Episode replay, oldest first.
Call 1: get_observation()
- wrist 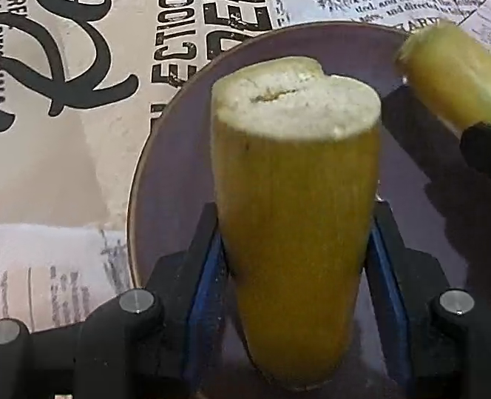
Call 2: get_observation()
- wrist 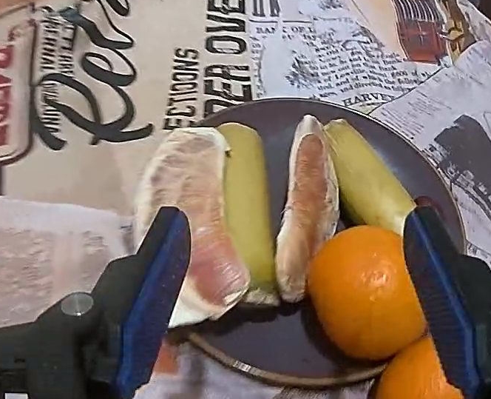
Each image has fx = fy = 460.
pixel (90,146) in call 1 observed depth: 7.6 inches
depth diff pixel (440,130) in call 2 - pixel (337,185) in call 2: 2.5 inches
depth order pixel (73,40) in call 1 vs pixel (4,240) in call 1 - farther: pixel (73,40) in call 1
